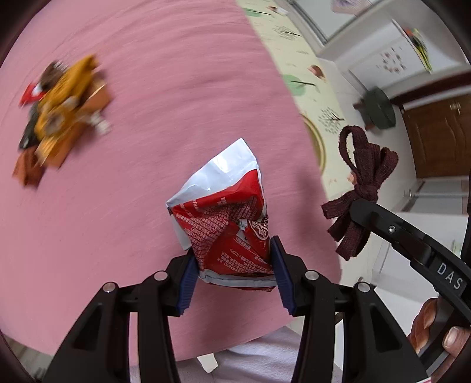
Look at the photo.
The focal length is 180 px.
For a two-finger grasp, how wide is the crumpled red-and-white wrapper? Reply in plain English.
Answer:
My estimate is 5.4 cm.
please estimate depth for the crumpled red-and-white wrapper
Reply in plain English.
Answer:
Estimated at 9.6 cm.
